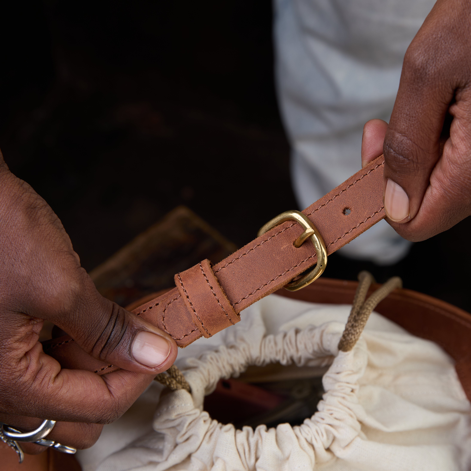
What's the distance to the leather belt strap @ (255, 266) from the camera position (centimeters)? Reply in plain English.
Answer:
From the viewpoint of this photo, the leather belt strap @ (255, 266) is 27.5 cm away.
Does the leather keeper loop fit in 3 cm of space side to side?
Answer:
yes
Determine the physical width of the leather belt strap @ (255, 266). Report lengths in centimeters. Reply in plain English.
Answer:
For the leather belt strap @ (255, 266), the width is 2.5 cm.
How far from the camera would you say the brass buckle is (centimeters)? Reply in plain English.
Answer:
Seen from the camera, the brass buckle lies at a depth of 27.4 cm.
